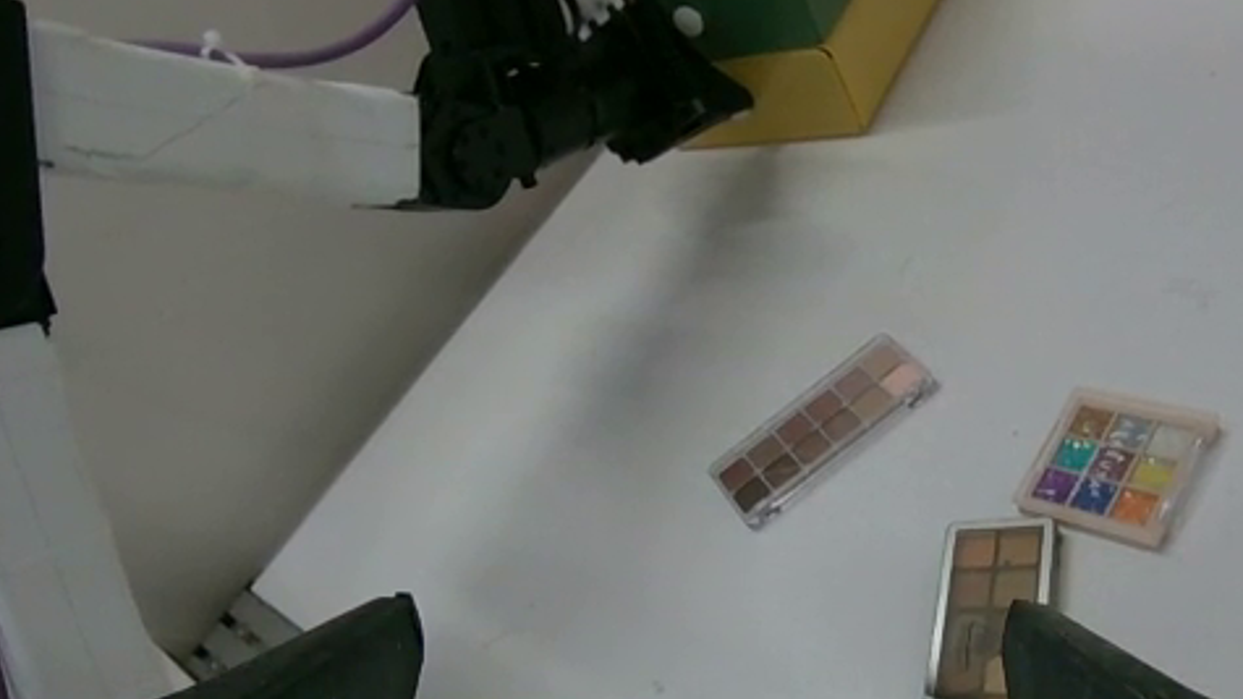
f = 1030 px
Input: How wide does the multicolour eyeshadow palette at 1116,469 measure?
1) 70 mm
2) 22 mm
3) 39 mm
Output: 1)
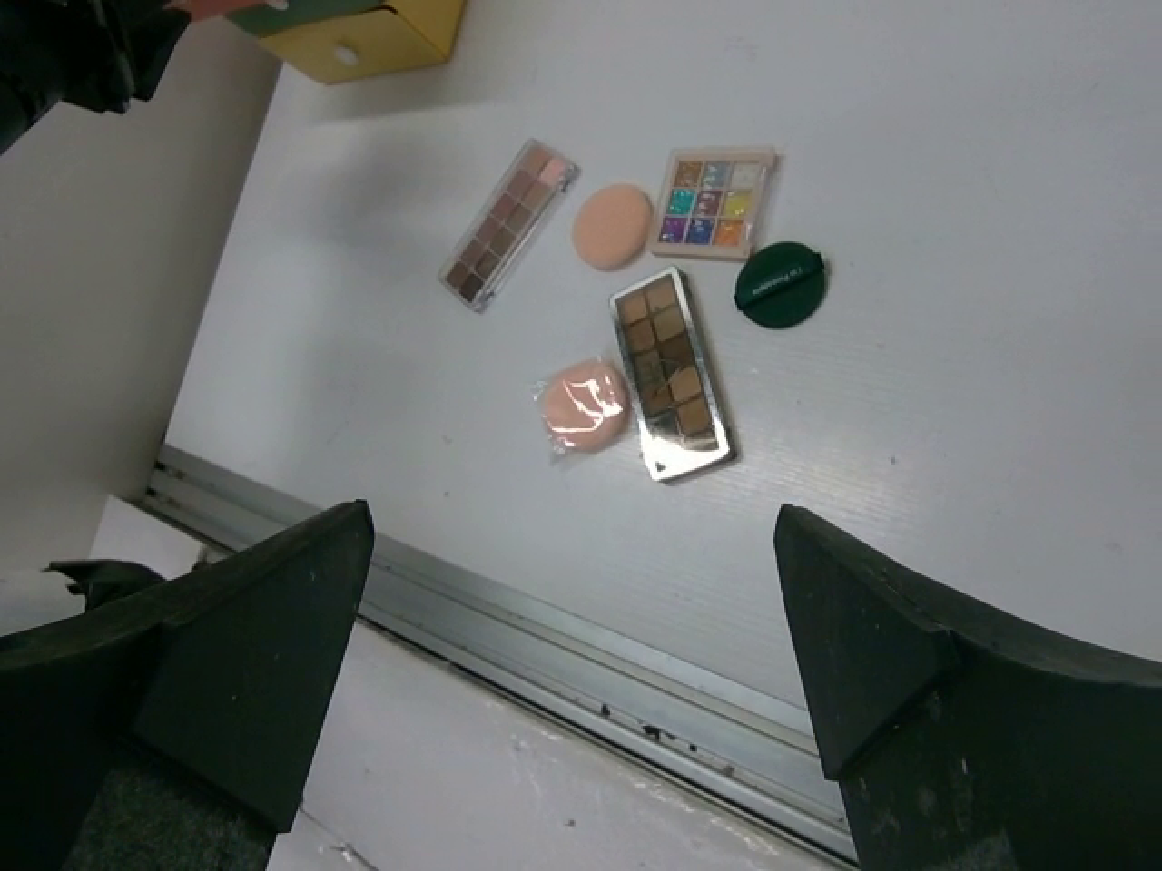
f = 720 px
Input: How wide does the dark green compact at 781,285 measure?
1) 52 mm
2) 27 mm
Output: 1)
